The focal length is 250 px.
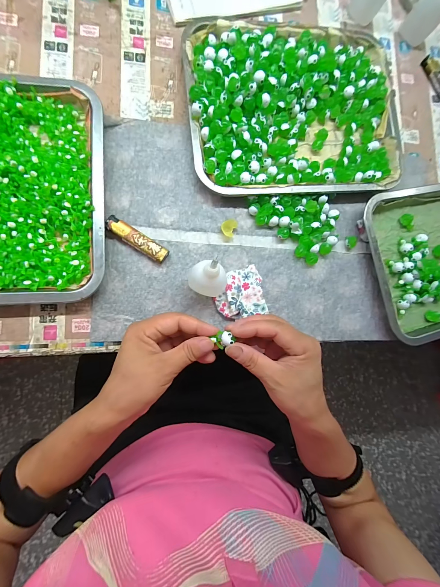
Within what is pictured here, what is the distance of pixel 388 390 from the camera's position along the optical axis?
3.352ft

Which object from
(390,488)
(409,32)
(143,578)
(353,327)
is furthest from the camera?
(390,488)

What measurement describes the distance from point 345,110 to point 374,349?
948 millimetres

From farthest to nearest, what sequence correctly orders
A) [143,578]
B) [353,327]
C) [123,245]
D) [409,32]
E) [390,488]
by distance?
1. [390,488]
2. [409,32]
3. [353,327]
4. [123,245]
5. [143,578]

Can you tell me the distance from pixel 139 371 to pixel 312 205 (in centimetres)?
28.9

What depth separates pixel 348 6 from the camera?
1.255 feet

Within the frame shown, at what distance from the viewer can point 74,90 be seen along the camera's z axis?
0.29 metres

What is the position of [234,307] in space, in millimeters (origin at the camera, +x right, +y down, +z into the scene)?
(17, 17, 307)

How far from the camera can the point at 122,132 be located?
316 mm

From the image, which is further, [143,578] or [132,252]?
[132,252]

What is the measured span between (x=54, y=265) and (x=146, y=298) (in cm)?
10.6

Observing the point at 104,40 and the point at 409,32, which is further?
the point at 409,32

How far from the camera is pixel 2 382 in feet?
2.82

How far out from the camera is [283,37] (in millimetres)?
343

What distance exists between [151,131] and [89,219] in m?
0.15

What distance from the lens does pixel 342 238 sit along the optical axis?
352mm

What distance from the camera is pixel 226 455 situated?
319 mm

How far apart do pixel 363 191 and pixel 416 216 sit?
8.9 cm

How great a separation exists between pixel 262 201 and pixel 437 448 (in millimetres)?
1316

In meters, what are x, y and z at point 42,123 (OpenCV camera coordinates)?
(-0.209, -0.200, 0.293)

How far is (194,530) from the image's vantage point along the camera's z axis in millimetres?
201

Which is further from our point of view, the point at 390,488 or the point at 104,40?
the point at 390,488

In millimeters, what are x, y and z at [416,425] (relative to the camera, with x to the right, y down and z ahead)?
(810, 542, 1022)
